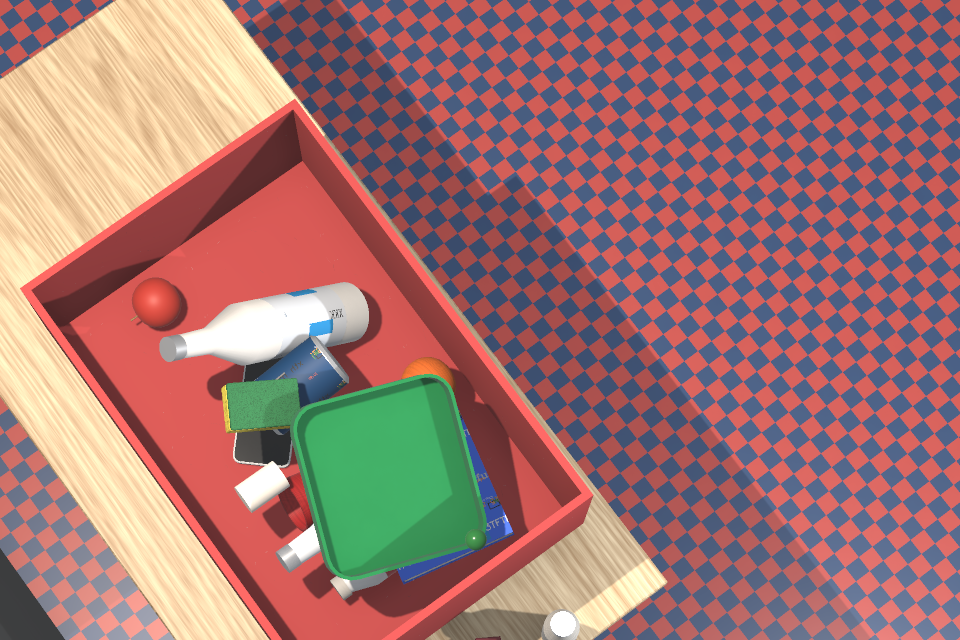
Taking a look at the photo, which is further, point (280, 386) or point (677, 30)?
point (677, 30)

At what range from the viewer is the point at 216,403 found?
128.10 inches

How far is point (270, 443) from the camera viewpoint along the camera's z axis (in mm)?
3235

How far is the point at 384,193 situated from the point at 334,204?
3.145ft

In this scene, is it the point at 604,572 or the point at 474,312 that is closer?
the point at 604,572

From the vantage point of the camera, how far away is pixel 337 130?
4.295 metres

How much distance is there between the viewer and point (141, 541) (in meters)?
3.216

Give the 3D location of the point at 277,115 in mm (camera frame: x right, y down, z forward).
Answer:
(-244, -246, 3114)

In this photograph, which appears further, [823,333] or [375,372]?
[823,333]

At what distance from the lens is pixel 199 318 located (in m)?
3.278

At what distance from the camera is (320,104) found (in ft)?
14.122

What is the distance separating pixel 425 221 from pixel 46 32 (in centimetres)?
71.4

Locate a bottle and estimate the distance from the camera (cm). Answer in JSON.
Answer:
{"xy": [275, 325], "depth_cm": 311.1}

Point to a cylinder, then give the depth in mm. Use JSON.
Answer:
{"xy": [262, 486], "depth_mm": 3085}

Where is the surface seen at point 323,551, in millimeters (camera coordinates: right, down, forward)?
(-185, 273, 3048)

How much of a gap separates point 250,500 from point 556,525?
14.45 inches

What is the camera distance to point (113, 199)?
130.52 inches

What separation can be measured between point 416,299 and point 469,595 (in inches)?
15.03

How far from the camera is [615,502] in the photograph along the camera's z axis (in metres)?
4.159
